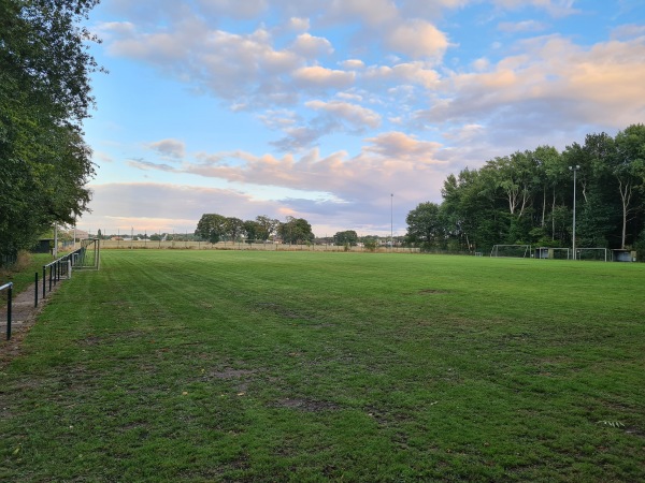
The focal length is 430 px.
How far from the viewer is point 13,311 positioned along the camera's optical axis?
36.5ft

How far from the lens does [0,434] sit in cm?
409

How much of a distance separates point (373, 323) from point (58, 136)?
12.8 m

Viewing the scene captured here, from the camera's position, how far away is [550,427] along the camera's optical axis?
411 centimetres

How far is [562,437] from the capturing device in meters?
3.89

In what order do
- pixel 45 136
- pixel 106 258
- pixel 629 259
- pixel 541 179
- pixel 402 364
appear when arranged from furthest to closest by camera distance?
1. pixel 541 179
2. pixel 629 259
3. pixel 106 258
4. pixel 45 136
5. pixel 402 364

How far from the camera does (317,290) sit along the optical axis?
1562cm

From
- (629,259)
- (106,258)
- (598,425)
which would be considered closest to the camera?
(598,425)

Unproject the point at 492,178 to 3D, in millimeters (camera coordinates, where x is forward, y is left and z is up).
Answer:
(76750, -30215, 11152)

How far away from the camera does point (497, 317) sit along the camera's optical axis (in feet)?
33.3

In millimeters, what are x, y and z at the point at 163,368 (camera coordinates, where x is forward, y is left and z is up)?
(6195, 2270, -1823)

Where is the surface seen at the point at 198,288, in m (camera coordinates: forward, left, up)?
(16.22, 4.65, -1.75)

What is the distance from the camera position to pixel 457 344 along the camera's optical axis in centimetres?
754

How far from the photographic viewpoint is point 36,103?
13414 mm

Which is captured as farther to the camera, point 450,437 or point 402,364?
point 402,364

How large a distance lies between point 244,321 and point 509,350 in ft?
17.9

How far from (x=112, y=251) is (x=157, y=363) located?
64679 mm

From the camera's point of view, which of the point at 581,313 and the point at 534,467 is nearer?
the point at 534,467

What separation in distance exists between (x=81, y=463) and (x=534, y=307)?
11.1 m

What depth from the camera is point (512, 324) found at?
30.4ft

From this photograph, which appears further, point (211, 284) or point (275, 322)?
point (211, 284)

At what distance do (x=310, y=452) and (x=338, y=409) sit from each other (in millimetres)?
1006

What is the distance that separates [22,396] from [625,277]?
23978 millimetres
